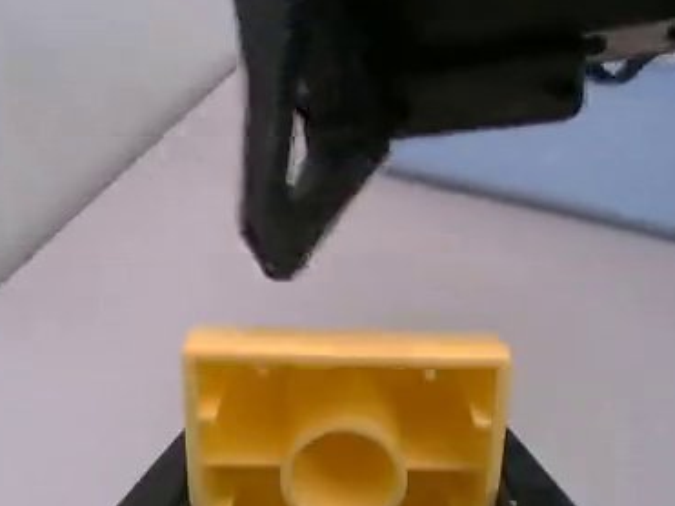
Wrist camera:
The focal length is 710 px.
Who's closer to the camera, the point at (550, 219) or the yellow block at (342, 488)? The yellow block at (342, 488).
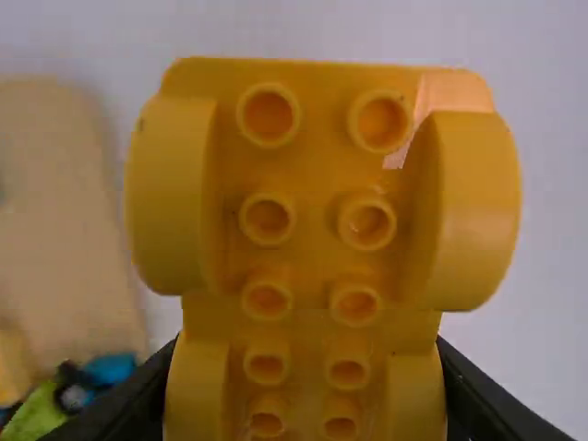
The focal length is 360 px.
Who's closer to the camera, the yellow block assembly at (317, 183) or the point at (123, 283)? The yellow block assembly at (317, 183).
